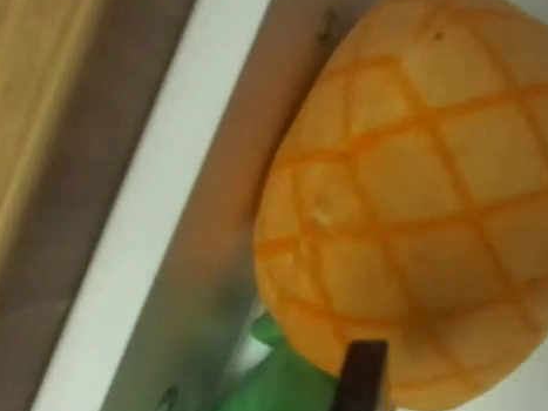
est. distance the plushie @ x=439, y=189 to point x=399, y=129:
1.5 cm
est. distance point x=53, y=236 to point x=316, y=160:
5.5 cm
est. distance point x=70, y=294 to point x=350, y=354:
5.4 cm
